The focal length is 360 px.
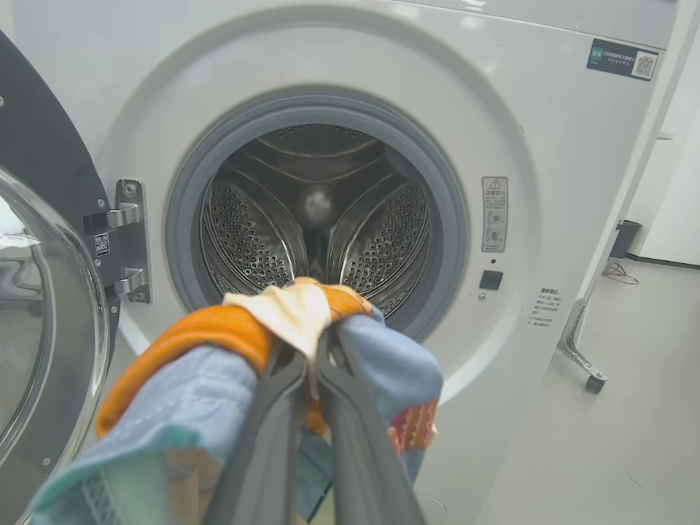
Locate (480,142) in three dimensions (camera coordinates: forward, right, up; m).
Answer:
(0.366, 0.123, 0.114)

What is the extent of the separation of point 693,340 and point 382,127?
6.386 feet

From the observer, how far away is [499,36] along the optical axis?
327mm

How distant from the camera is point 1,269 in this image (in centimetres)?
20.2

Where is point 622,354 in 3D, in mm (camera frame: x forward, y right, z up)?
(1369, 969, -331)

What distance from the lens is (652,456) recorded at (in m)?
0.863

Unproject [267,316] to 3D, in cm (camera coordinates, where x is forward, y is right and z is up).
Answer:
(9.1, -2.2, -1.4)

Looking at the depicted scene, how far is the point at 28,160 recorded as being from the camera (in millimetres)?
227

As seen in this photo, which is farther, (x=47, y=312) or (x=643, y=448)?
(x=643, y=448)

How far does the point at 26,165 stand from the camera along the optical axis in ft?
0.744

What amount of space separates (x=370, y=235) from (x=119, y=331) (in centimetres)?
47.1

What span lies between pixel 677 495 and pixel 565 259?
750 mm

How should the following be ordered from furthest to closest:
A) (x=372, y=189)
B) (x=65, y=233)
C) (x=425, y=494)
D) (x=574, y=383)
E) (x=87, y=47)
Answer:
1. (x=574, y=383)
2. (x=372, y=189)
3. (x=425, y=494)
4. (x=87, y=47)
5. (x=65, y=233)

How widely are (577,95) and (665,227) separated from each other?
3175 millimetres

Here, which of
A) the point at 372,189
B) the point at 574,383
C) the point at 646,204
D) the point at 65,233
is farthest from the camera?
the point at 646,204

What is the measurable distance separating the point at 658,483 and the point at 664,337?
103.7 centimetres

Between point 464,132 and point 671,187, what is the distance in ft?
10.289

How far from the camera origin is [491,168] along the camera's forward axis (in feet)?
1.233

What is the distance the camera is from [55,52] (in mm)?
290

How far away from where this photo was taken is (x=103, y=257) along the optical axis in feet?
1.012

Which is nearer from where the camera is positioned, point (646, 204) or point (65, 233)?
point (65, 233)

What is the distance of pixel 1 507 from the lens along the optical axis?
198mm
